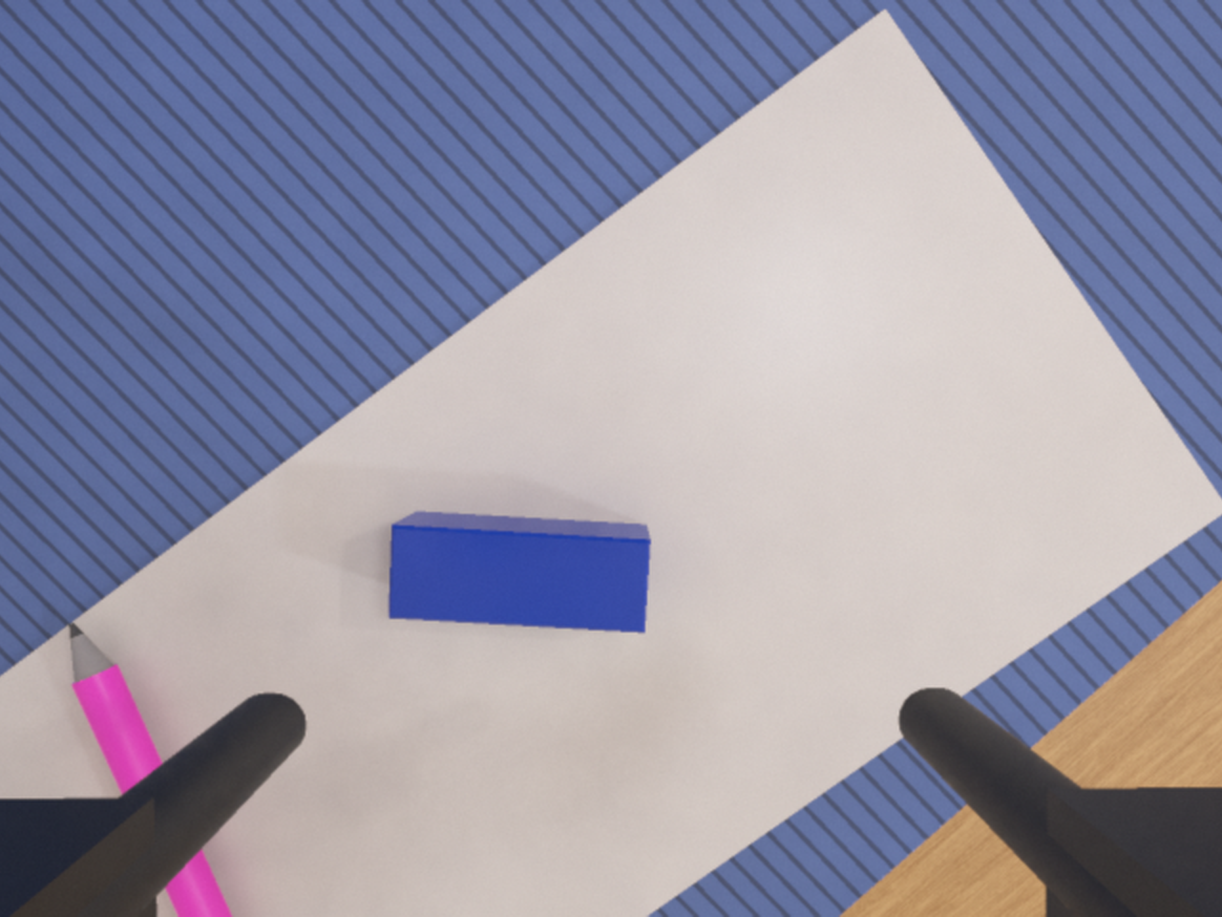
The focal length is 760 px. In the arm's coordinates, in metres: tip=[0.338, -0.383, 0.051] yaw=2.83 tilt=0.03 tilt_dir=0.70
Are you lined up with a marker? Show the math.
Marker: at (134, 761)
Where the gripper would land: (609, 589)
Gap right in the image ≈ -0.166 m
Gap up in the image ≈ -0.066 m
Image right, in the arm's axes = (cos(yaw), sin(yaw)) = (cos(2.83), sin(2.83)) = (-0.952, 0.307)
Image up, in the arm's axes = (-sin(yaw), cos(yaw)) = (-0.307, -0.952)
Move = gap right × image right + gap up × image up = -0.166 × (-0.952, 0.307) + (-0.066) × (-0.307, -0.952) = (0.178, 0.012) m
Target = tip + move = (0.338, -0.383) + (0.178, 0.012) = (0.516, -0.371) m
Length of the move = √(0.178² + 0.012²) = 0.178 m
Lined up (within 0.02 m)? 0.178 ≥ 0.02, so no
